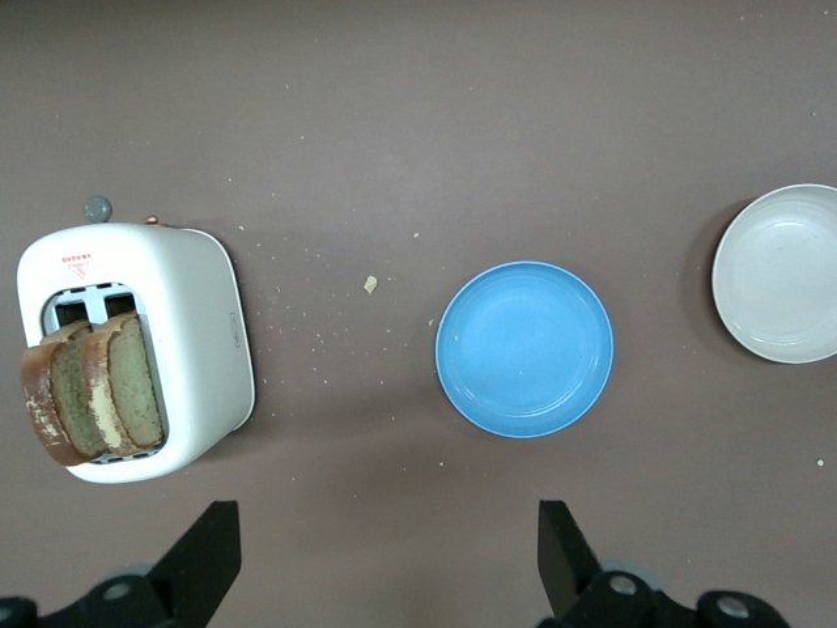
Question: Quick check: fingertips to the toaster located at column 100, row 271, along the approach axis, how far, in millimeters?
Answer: Approx. 255 mm.

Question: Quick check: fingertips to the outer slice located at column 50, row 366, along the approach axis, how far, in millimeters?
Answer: Approx. 204 mm.

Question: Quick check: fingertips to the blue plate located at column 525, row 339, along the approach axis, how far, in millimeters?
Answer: Approx. 416 mm.

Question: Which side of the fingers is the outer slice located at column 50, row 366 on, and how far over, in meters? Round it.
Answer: Left by 0.26 m.

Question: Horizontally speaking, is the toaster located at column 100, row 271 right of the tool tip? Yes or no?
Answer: No.

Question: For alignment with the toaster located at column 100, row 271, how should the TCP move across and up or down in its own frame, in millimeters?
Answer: Left by 254 mm; up by 80 mm.

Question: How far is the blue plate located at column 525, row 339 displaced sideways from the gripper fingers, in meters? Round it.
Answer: Right by 0.13 m.

